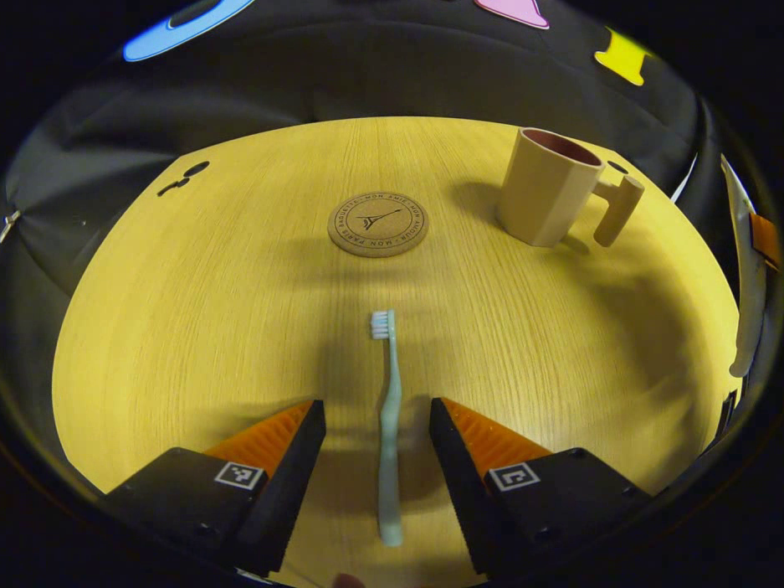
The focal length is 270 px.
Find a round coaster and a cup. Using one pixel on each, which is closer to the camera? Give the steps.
Round coaster: pixel (378, 222), depth ≈ 23.5 cm
Cup: pixel (553, 167), depth ≈ 13.8 cm
Comparison: 13.8 < 23.5
Closer to the camera: cup
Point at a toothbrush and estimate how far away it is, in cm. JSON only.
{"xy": [382, 321], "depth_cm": 17.2}
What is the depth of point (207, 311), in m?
0.18
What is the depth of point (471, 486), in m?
0.07
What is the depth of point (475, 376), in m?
0.15
